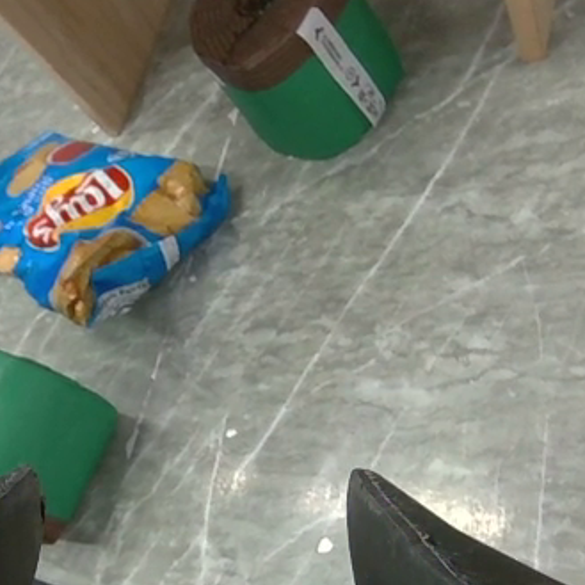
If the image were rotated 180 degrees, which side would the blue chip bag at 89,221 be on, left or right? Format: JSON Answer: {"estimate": "right"}
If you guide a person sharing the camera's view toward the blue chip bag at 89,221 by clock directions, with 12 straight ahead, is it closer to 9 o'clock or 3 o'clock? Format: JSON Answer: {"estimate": "9 o'clock"}
